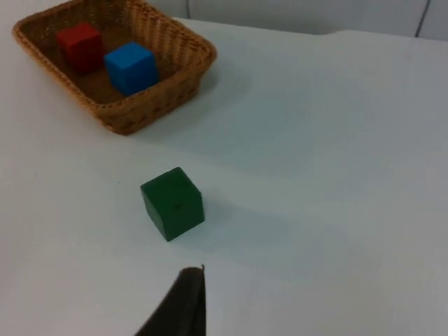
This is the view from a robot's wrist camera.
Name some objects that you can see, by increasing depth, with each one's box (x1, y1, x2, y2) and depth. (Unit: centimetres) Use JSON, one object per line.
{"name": "green cube", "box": [141, 167, 204, 241], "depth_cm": 43.0}
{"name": "blue cube", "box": [104, 42, 159, 96], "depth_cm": 57.1}
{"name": "red cube", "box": [57, 22, 105, 75], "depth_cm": 61.8}
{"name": "brown wicker basket", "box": [13, 0, 216, 134], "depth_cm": 63.0}

